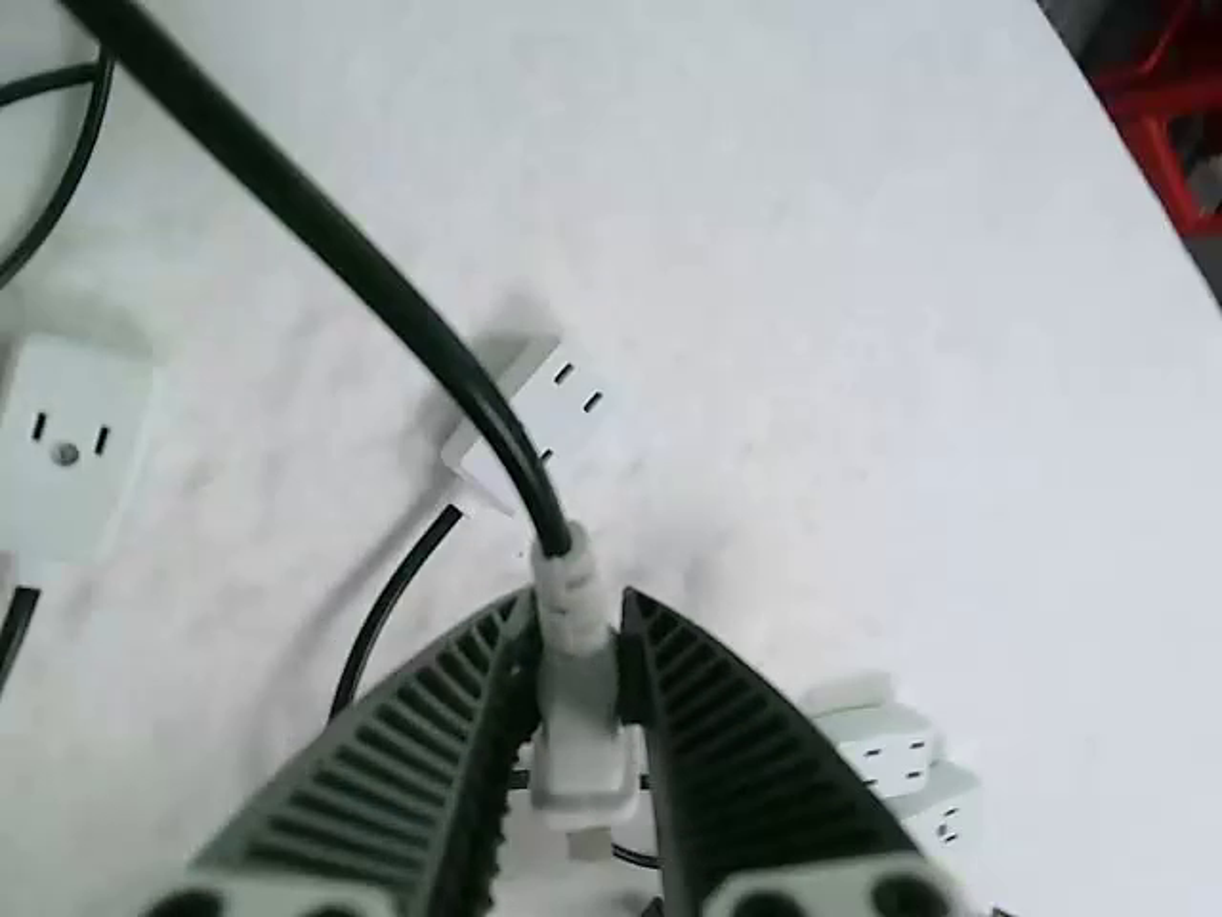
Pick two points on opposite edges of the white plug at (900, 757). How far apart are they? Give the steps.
Physical size ≈ 3.9 cm
Edges: (859, 709), (925, 786)
Apparent size = √((925 − 859)² + (786 − 709)²) = 101 px
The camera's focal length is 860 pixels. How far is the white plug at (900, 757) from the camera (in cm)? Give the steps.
Depth = focal length × physical size ÷ apparent size = 860 × 3.9 ÷ 101 = 33.2 cm
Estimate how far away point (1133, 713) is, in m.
0.427
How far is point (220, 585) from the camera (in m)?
0.233
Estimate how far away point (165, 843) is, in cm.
23.3
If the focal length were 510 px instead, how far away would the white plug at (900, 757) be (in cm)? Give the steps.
Depth = focal length × physical size ÷ apparent size = 510 × 3.9 ÷ 101 = 19.7 cm
